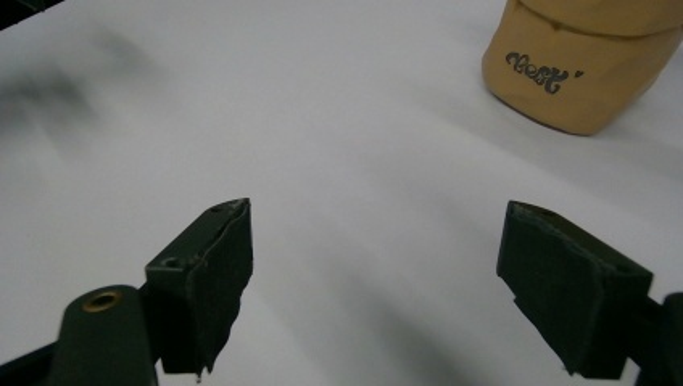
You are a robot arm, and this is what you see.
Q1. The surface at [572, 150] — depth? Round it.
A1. Its depth is about 7 in.

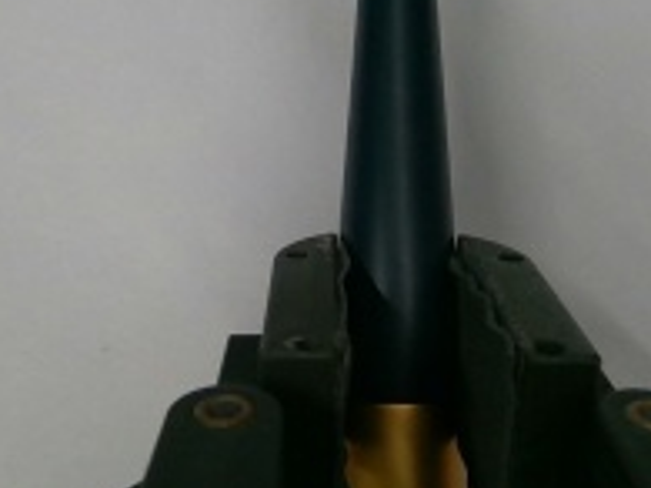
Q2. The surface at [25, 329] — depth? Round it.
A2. Its depth is about 5 in.

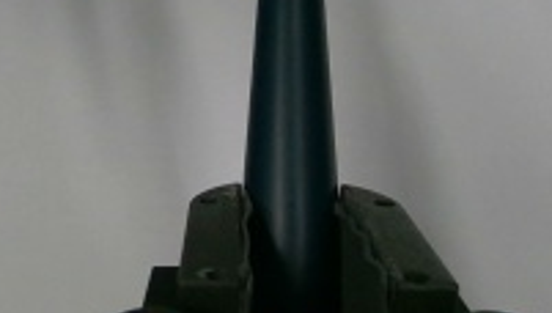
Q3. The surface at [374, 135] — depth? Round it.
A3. Its depth is about 8 in.

